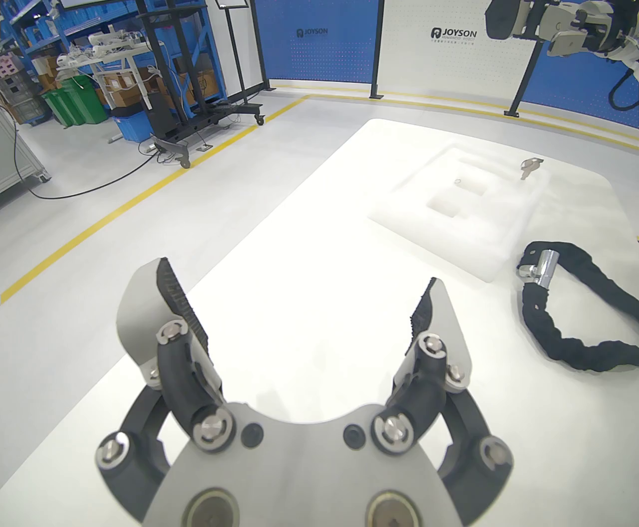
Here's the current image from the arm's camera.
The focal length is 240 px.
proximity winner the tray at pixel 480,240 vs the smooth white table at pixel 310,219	the tray
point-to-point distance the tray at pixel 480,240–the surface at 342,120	2.5 m
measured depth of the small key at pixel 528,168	0.4 m
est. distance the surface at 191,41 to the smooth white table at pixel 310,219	3.0 m
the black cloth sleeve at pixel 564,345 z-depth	0.2 m
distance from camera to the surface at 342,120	2.3 m
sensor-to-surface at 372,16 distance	2.2 m
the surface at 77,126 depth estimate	3.1 m
